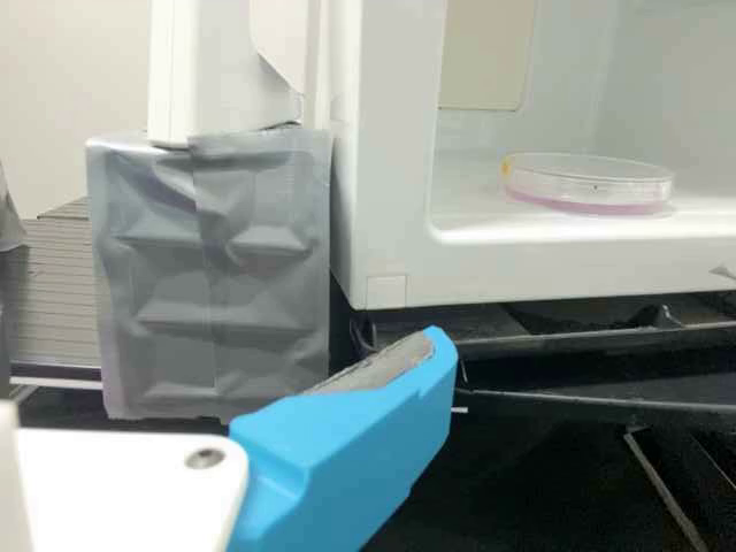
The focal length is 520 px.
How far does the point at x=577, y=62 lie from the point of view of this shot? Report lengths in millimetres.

495 mm

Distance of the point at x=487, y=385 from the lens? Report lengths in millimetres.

226 mm

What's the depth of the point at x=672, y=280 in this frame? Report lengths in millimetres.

260 mm

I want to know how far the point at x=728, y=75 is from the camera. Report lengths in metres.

0.379 m

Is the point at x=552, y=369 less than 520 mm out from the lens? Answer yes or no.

yes

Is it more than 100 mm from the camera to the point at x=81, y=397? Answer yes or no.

yes

